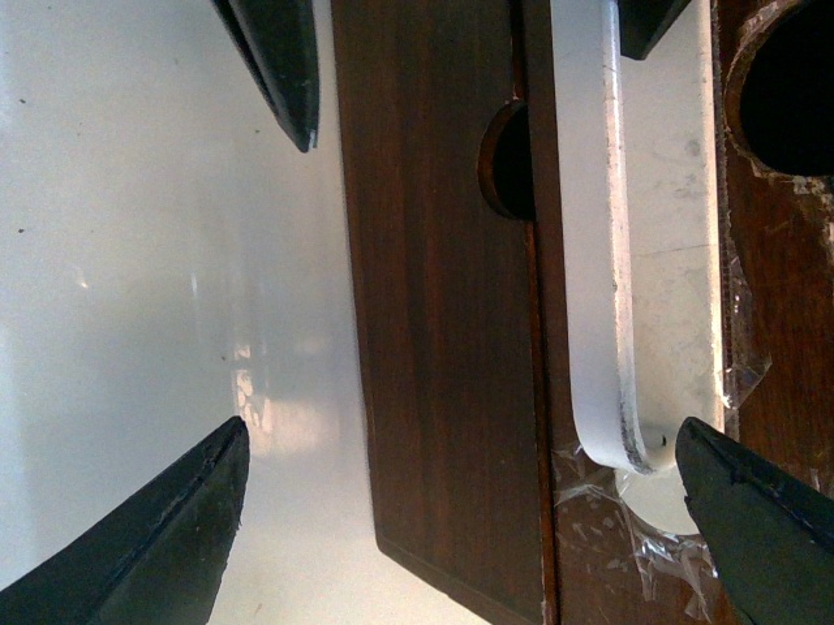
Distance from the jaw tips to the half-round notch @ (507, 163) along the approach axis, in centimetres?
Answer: 9.9 centimetres.
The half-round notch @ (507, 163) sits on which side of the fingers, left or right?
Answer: Right.
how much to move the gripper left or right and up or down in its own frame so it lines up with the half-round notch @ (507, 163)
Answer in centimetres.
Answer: Right by 2.2 centimetres, up by 2.8 centimetres.
